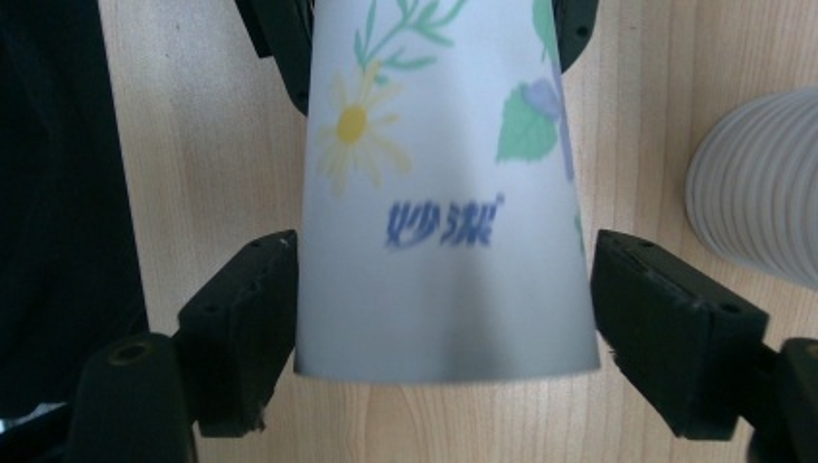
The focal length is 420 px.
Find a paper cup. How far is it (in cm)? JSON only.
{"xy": [753, 168], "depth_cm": 14.2}
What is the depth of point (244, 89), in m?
0.165
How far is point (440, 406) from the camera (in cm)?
19.1
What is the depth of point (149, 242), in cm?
17.6
